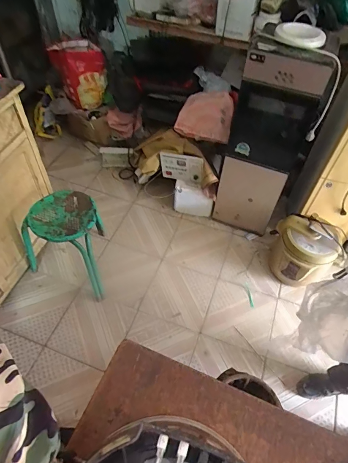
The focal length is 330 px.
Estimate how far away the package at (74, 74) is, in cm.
151.1
